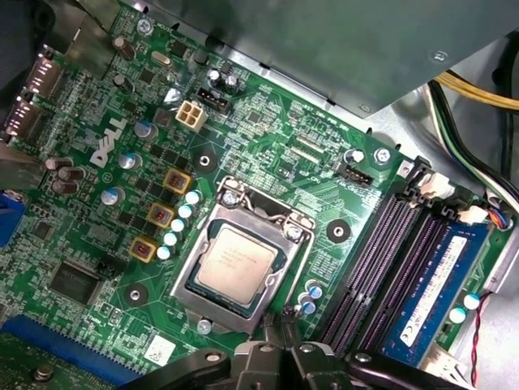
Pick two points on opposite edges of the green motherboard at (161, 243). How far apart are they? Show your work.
True span ≈ 16.0 cm
Edges: (102, 354), (252, 73)
Apparent span = sqrt((252 - 102)^2 + (354 - 73)^2) = 319 px
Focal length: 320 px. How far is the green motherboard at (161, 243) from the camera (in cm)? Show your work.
Depth = focal length * true span / apparent span = 320 * 16.0 / 319 = 16.1 cm
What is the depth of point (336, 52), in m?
0.121
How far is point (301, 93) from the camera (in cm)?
16.5
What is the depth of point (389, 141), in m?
0.171
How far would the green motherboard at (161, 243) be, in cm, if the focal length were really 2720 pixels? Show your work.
Depth = focal length * true span / apparent span = 2720 * 16.0 / 319 = 136.4 cm
